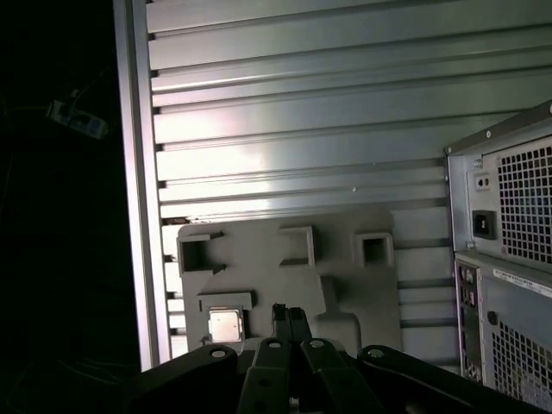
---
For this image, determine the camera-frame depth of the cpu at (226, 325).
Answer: 34.0 cm
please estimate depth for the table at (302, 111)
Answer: 34.6 cm
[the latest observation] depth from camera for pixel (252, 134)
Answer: 35.3 cm
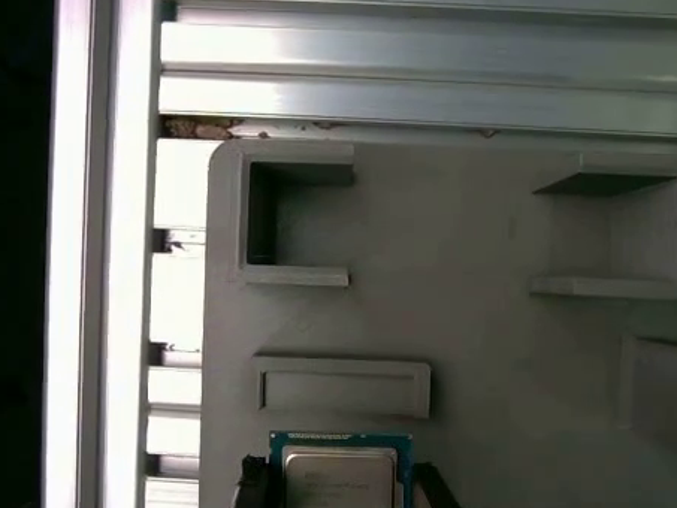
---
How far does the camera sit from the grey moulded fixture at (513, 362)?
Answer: 19.8 cm
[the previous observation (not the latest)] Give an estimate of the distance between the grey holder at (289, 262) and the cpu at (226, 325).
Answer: 9.1 cm
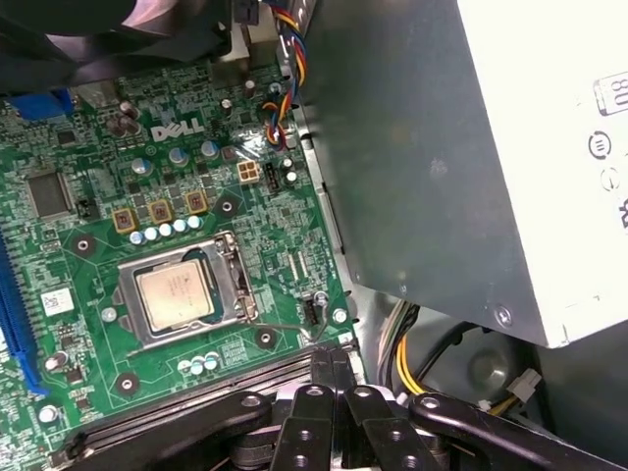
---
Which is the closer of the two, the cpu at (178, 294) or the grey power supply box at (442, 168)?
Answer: the grey power supply box
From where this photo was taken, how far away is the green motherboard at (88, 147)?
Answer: 19.8 cm
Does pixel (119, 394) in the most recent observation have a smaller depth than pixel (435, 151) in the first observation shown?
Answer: yes
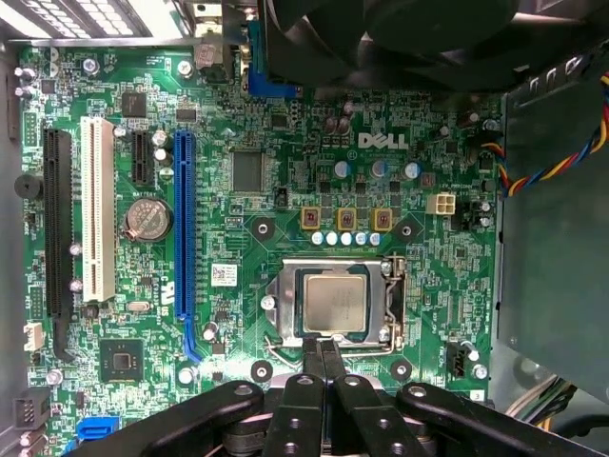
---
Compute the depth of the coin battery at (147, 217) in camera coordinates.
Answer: 18.5 cm
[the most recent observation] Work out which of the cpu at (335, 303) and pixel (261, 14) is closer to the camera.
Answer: pixel (261, 14)
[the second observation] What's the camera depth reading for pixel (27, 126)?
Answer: 104.3 cm
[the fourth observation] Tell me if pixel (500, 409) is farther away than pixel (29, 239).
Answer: yes
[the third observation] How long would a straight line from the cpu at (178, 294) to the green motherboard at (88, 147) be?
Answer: 8.9 cm
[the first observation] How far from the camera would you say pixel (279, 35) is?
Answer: 34.6 cm
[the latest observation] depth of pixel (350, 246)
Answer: 19.8 cm
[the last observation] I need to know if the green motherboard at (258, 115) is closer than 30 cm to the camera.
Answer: yes
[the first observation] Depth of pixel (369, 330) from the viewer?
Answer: 33.8 cm
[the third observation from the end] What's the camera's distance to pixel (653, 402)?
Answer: 18.4 cm
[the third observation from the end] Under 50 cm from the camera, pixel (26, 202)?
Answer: no
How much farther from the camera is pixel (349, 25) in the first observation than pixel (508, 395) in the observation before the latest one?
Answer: 9.1 cm
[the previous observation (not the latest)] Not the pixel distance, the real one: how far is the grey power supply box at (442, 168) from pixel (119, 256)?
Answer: 16.8 cm
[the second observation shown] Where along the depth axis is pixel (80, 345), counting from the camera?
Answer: 20.3 cm
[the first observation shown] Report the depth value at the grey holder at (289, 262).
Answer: 32.7 cm
